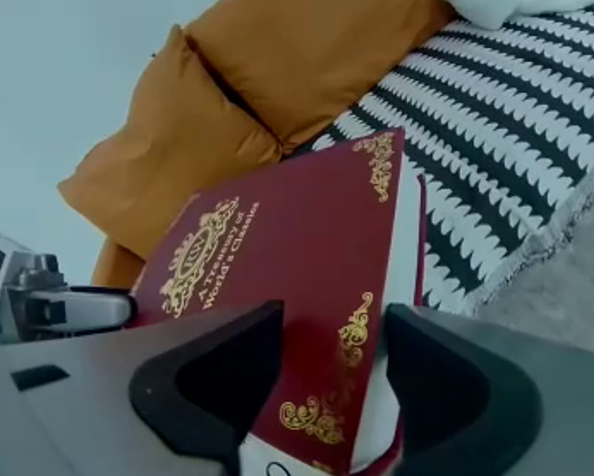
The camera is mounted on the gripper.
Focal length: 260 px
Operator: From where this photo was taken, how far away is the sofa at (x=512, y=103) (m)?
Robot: 0.242m.
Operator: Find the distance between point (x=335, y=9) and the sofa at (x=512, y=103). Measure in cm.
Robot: 36.7cm.
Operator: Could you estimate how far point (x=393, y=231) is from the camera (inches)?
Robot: 4.1in.
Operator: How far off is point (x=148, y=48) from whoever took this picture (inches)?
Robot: 19.6in.
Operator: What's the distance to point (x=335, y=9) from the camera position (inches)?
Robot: 14.5in.
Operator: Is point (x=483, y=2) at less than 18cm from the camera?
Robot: No.
